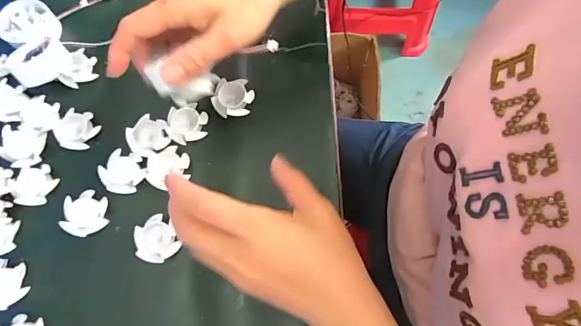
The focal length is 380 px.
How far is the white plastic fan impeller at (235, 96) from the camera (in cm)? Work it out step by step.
Edge pixels: (210, 98), (254, 98)
Real size: about 4.4 cm
Size in pixels = 254 - 210 = 44 px
Distance from the camera = focal length * real size / size in pixels = 380 * 4.4 / 44 = 38.0 cm
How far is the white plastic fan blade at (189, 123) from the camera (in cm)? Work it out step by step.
Edge pixels: (166, 121), (208, 121)
Real size: about 4.1 cm
Size in pixels = 208 - 166 = 42 px
Distance from the camera = focal length * real size / size in pixels = 380 * 4.1 / 42 = 37.1 cm
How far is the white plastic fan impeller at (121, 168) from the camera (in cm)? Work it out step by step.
Edge pixels: (97, 172), (145, 172)
Real size: about 4.6 cm
Size in pixels = 145 - 97 = 48 px
Distance from the camera = focal length * real size / size in pixels = 380 * 4.6 / 48 = 36.4 cm
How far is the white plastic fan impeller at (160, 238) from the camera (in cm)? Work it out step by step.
Edge pixels: (134, 253), (174, 229)
Real size: about 4.2 cm
Size in pixels = sqrt((174 - 134)^2 + (253 - 229)^2) = 47 px
Distance from the camera = focal length * real size / size in pixels = 380 * 4.2 / 47 = 34.0 cm
